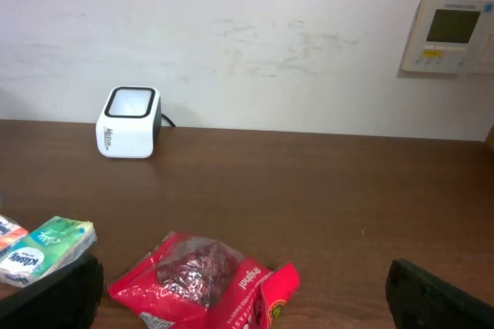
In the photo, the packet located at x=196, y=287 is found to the left of the gripper.
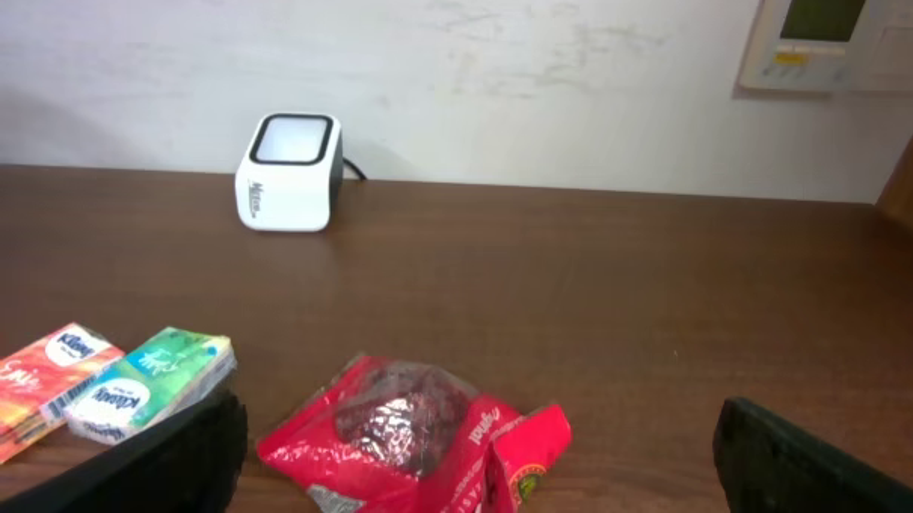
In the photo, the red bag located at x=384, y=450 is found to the left of the gripper.
